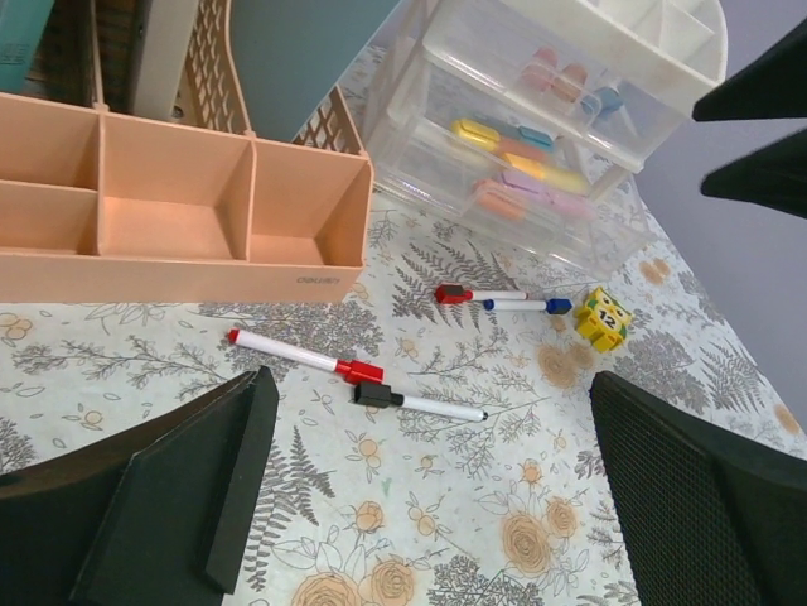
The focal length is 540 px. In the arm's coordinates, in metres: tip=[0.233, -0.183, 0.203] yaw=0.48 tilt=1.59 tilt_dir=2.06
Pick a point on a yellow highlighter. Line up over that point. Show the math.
Yellow highlighter: at (552, 176)
Spot straight below the gripper: (248, 562)
Gap right in the picture ≈ 0.181 m
Gap up in the picture ≈ 0.344 m
Picture right, in the arm's axes = (cos(yaw), sin(yaw)) = (cos(0.48), sin(0.48)) = (0.887, 0.462)
Picture up, in the arm's axes = (-sin(yaw), cos(yaw)) = (-0.462, 0.887)
Move = gap right × picture right + gap up × picture up = 0.181 × (0.887, 0.462) + 0.344 × (-0.462, 0.887) = (0.002, 0.389) m
New position = tip + move = (0.233, -0.183) + (0.002, 0.389) = (0.235, 0.206) m
Length of the move = √(0.002² + 0.389²) = 0.389 m
Lined up already (within 0.02 m)? 0.389 ≥ 0.02, so no
